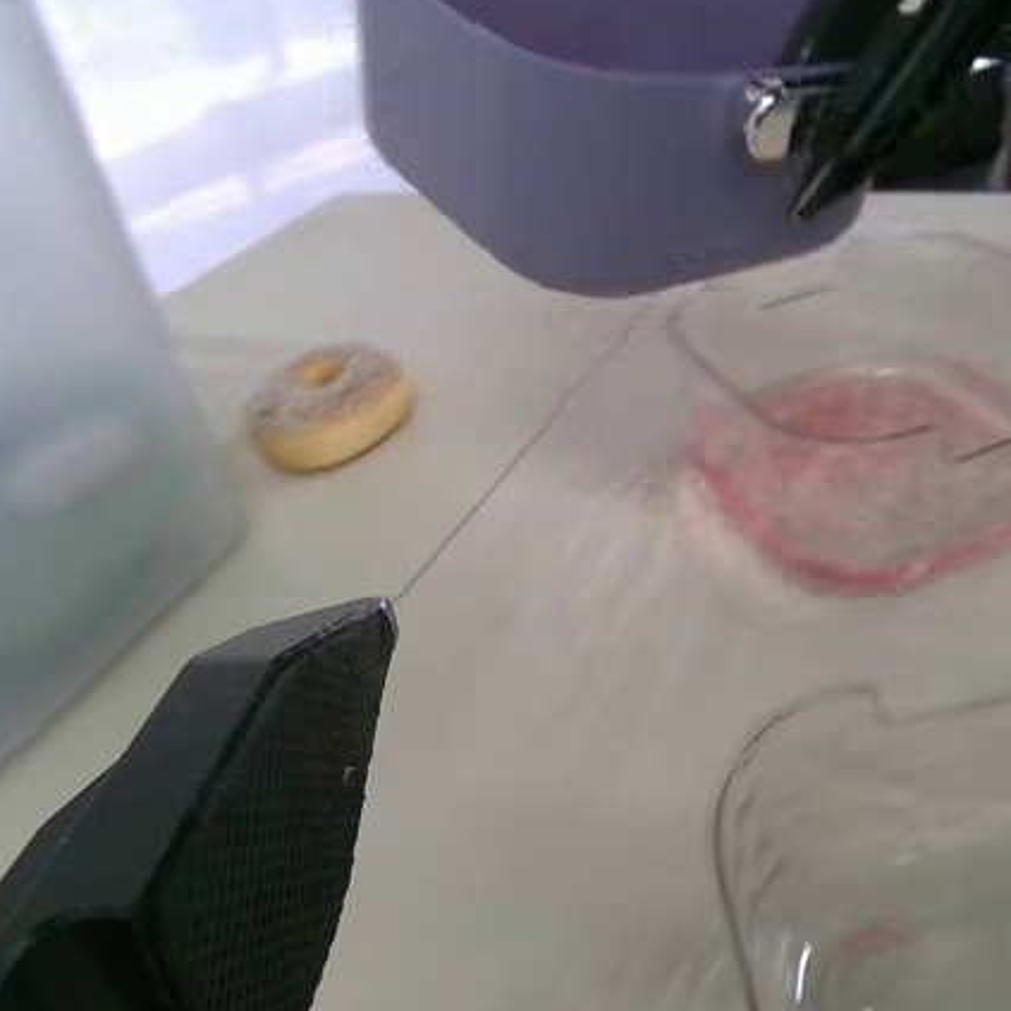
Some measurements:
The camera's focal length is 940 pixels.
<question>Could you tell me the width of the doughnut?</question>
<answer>3.3 inches</answer>
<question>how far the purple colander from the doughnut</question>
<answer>10.4 inches</answer>
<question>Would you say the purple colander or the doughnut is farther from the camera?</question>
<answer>The doughnut</answer>
